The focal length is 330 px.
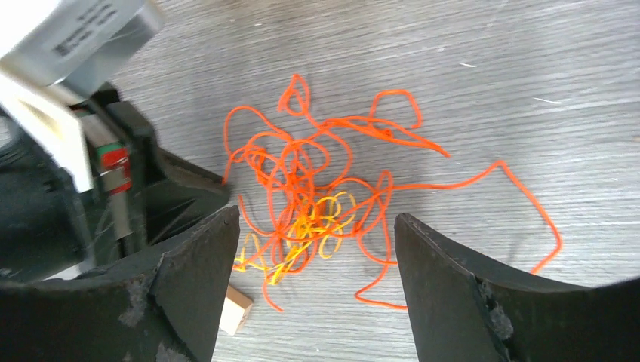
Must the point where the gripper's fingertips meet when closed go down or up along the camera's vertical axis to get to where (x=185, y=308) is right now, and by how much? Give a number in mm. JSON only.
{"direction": "down", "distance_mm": 20}

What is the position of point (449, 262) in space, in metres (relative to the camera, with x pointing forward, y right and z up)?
(0.088, 0.035, -0.022)

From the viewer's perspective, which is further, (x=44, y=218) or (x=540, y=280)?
(x=44, y=218)

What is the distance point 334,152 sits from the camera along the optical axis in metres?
0.221

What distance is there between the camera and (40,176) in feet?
0.405

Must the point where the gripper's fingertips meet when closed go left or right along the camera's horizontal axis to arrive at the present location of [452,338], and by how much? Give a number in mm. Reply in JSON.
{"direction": "right", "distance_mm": 38}

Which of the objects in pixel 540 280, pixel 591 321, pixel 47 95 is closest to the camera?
pixel 591 321

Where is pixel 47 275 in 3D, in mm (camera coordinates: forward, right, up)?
(131, -112, -38)

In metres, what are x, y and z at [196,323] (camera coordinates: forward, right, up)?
(0.103, -0.040, -0.045)

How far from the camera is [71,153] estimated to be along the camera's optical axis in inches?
4.40

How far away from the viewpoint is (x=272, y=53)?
9.01 inches

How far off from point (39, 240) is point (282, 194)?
5.42 inches

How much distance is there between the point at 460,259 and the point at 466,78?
14.1 cm

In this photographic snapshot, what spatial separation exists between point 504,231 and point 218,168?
0.200m

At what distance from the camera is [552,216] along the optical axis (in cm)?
18.4

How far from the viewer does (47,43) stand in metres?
0.091

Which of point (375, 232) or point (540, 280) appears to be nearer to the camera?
point (540, 280)

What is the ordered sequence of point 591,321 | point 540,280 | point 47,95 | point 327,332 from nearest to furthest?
point 591,321 < point 540,280 < point 47,95 < point 327,332

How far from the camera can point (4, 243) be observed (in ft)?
0.375

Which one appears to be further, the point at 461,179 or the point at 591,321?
the point at 461,179

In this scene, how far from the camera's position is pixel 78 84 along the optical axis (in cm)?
10.7

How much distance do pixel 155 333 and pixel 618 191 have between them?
0.224 metres

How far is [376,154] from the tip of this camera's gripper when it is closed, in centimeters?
8.1

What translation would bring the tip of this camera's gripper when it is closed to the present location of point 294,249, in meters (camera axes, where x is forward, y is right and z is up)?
(0.081, -0.016, -0.031)

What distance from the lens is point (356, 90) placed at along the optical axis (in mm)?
213

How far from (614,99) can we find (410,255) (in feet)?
0.488
